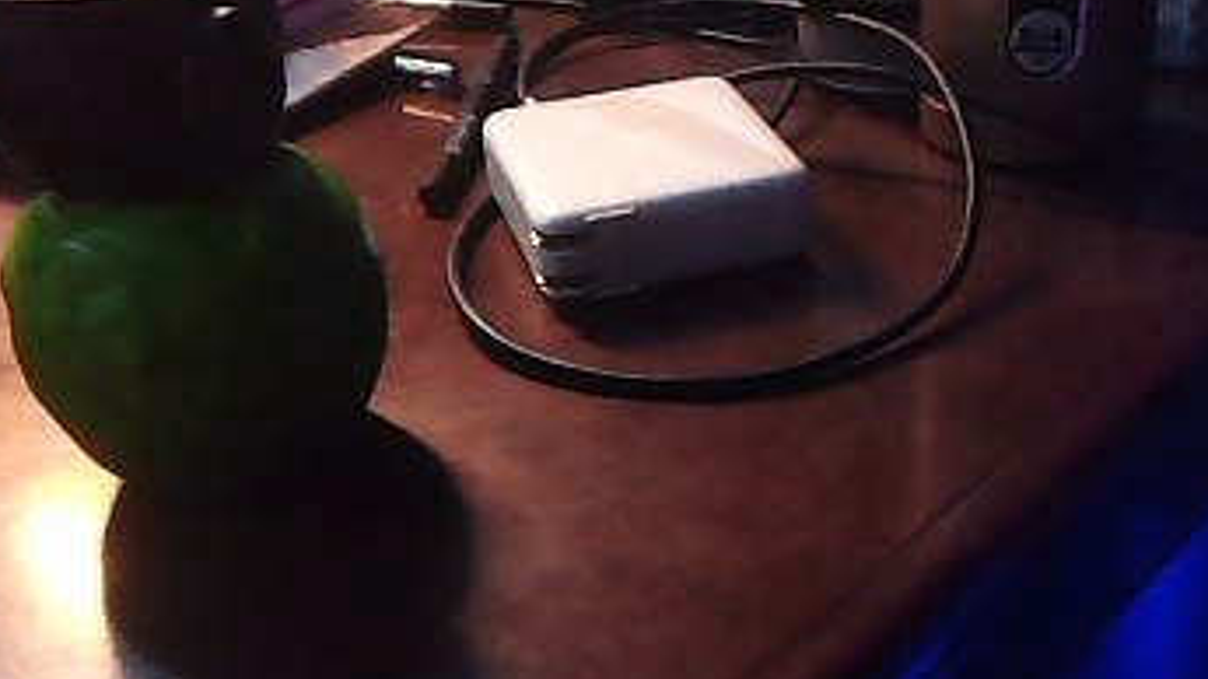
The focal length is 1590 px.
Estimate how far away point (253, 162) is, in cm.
33.4
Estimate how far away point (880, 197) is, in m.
0.492
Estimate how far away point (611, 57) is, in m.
0.615
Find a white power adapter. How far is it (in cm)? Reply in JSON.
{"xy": [653, 183], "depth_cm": 43.7}
